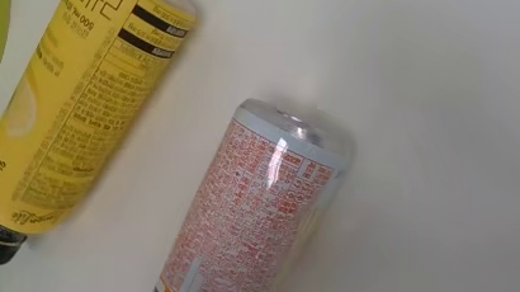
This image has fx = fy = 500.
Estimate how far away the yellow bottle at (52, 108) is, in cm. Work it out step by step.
Actual size ≈ 6.4 cm
Endpoints: (15, 89), (120, 144)
Apparent size = √((120 - 15)² + (144 - 89)²) = 119 px
Depth = focal length · actual size / apparent size = 500 · 6.4 / 119 = 26.9 cm
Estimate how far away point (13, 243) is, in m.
0.321
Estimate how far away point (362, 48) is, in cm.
22.5
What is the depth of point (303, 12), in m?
0.243
